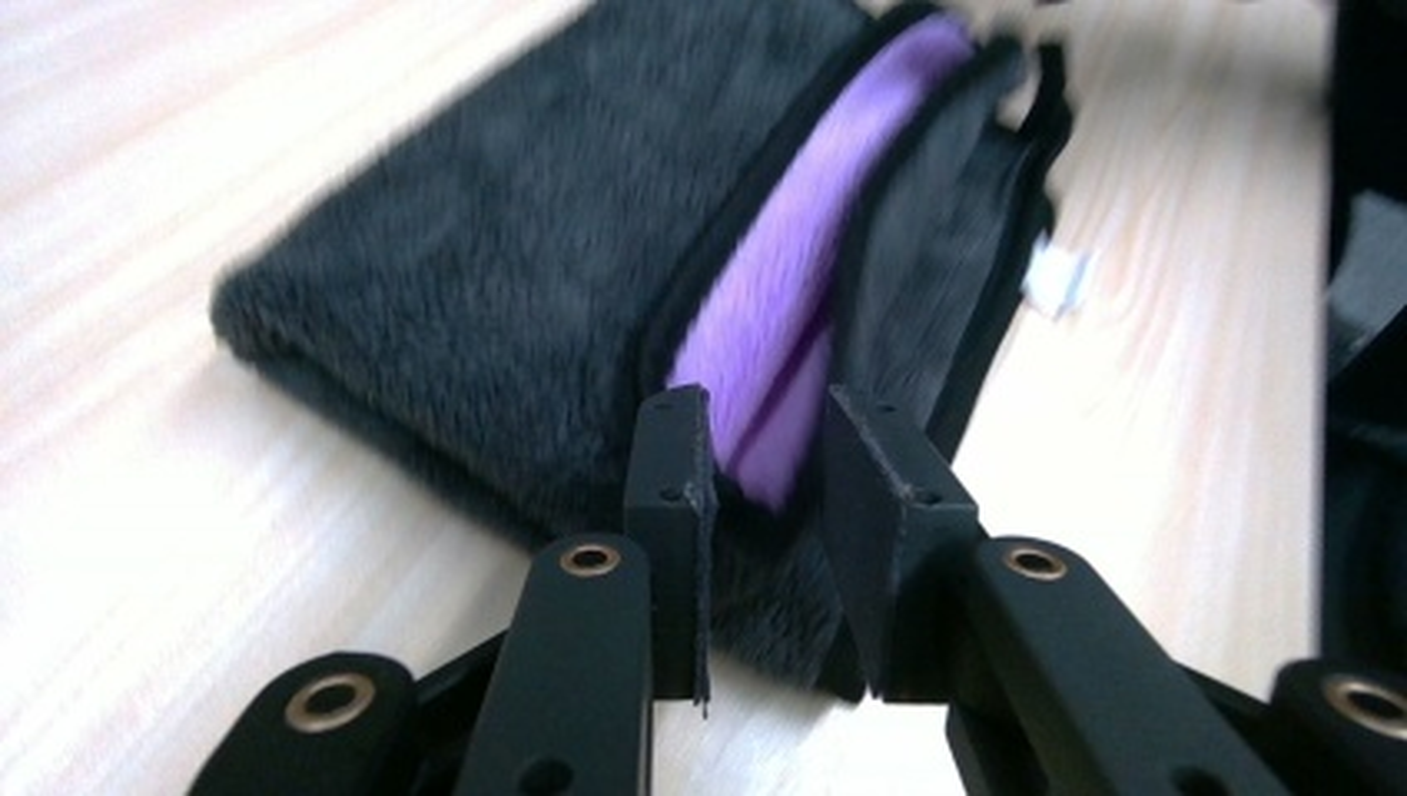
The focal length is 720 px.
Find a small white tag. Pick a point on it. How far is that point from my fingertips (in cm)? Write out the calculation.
Where the fingertips would meet: at (765, 446), depth ≈ 11.4 cm
Small white tag: at (1056, 273), depth ≈ 22.2 cm
Forward = object depth − fingertip depth = 22.2 − 11.4 = 10.8 cm
Right of the fingertips ≈ 10.0 cm
Down from the fingertips ≈ -4.6 cm
Distance = √(forward² + right² + down²) = √(10.8² + 10.0² + (-4.6)²) = 15.4 cm
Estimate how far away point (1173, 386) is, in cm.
20.8
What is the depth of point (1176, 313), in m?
0.224
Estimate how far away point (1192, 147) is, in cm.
27.3
